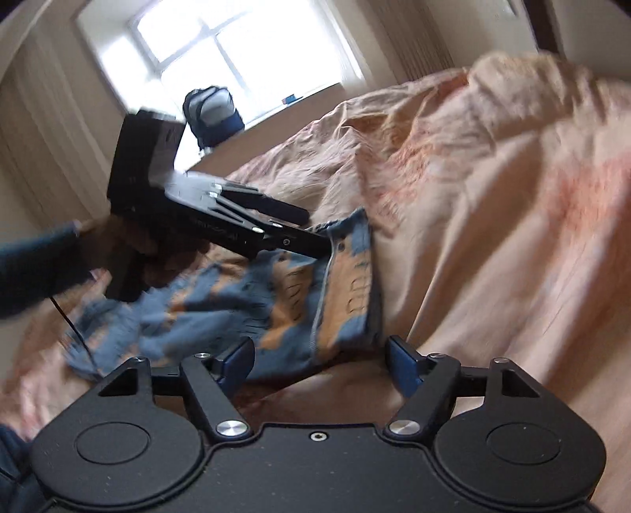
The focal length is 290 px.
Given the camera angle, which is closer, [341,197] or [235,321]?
[235,321]

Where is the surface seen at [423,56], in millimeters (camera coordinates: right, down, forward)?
(518, -1097, 1144)

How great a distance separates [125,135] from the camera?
0.523 feet

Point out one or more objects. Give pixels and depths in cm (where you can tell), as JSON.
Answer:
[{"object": "window", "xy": [236, 51]}, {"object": "pants", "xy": [299, 299], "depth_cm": 20.7}, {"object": "backpack", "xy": [210, 115], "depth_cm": 155.8}]

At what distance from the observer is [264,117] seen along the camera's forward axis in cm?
159.1

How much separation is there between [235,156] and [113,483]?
1863 millimetres

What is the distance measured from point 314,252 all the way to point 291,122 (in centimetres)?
157.9

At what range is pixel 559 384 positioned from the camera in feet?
0.260

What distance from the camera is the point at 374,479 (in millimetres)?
43

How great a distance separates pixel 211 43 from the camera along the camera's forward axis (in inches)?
68.39

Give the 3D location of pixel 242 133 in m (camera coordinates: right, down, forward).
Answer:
(-0.471, -0.825, 1.586)

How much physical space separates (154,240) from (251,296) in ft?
0.307

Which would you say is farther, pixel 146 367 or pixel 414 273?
pixel 414 273

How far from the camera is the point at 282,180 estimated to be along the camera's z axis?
0.372 m

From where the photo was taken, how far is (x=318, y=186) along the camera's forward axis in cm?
32.5

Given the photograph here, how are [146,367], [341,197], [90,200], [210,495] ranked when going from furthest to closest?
[90,200] → [341,197] → [146,367] → [210,495]

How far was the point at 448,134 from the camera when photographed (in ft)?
0.894

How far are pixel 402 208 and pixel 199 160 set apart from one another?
1803 mm
